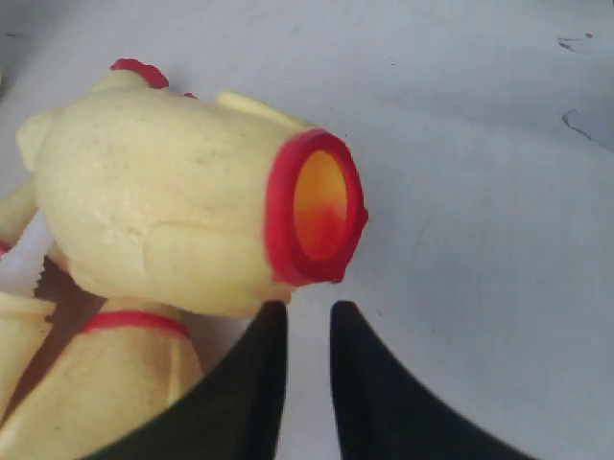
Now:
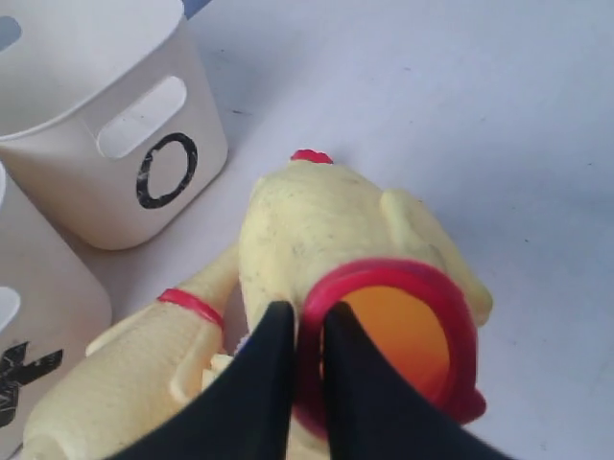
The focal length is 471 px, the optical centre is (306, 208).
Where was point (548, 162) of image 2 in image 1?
[358, 66]
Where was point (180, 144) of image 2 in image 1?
out of view
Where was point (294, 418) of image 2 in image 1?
on the gripper
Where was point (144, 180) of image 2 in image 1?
out of view
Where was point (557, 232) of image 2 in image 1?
[372, 125]
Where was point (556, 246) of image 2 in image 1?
[373, 137]
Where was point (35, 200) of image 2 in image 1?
out of view
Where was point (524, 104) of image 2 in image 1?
[331, 17]
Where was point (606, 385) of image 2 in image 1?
[427, 247]
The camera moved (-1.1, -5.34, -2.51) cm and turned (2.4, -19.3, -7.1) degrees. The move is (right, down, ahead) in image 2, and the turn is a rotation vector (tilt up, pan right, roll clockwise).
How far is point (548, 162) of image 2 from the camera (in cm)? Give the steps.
Match in image 1: (358, 66)
Lens distortion: small
With the camera's turn undone = (358, 66) rotated by (-2.4, 19.3, 7.1) degrees = (548, 92)
Parallax in y = 92 - 162 = -70 px
Pixels from centre = 92 - 208 = -116 px
Depth = (focal length × move down - pixels from centre × move ahead) / parallax = (471 × (-5.34) - (-116) × (-2.51)) / (-70) = (-2515.14 - 291.16) / (-70) = -2806.3 / (-70) = 40.1 cm
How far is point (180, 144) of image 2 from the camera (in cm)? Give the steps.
Match in image 1: out of view, so can't triangulate
Depth ≈ 38.2 cm
